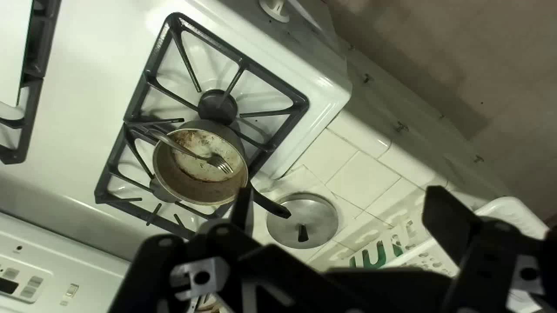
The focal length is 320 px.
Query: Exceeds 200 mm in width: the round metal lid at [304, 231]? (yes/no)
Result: no
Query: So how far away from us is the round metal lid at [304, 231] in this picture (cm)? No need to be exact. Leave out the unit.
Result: 67
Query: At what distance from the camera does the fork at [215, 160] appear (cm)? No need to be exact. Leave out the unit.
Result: 59
